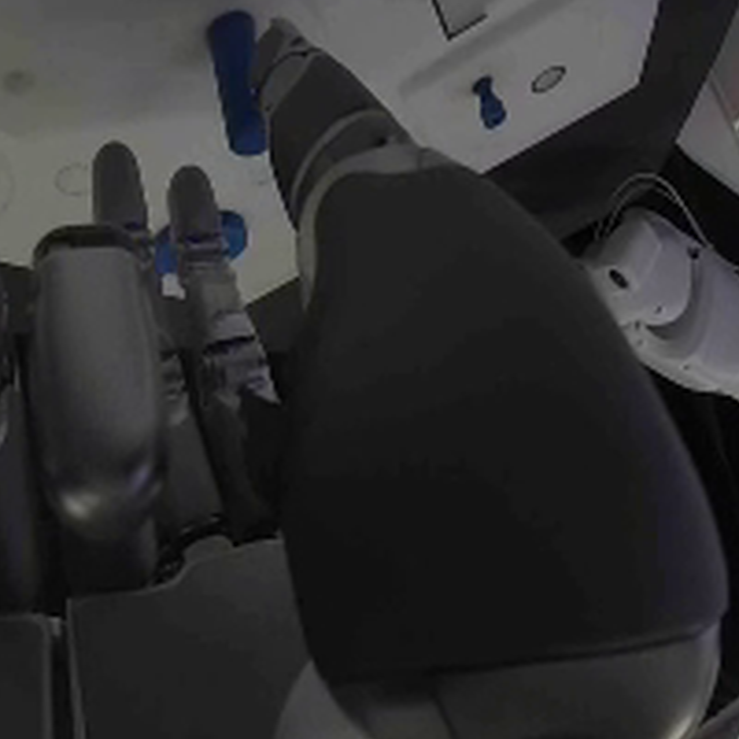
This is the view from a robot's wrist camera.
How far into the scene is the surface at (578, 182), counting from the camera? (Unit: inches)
~19.5 inches.
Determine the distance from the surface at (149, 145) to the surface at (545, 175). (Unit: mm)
~365 millimetres.
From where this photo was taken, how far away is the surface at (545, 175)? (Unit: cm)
~43.4 centimetres.
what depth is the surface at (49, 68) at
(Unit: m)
~0.121 metres.
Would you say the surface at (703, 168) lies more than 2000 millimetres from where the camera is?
No.
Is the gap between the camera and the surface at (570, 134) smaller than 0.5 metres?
Yes.
